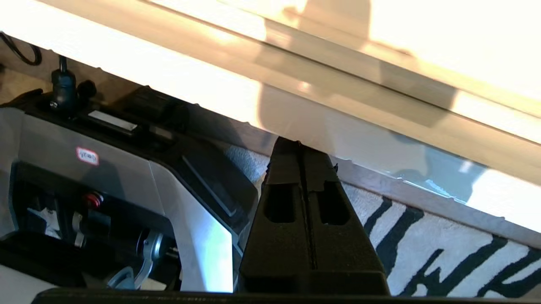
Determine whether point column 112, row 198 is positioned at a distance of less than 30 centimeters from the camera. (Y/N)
N
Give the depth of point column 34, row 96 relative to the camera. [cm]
approx. 39 centimeters
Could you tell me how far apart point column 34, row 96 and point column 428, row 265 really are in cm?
approx. 87 centimeters
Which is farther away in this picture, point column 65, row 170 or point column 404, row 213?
point column 404, row 213
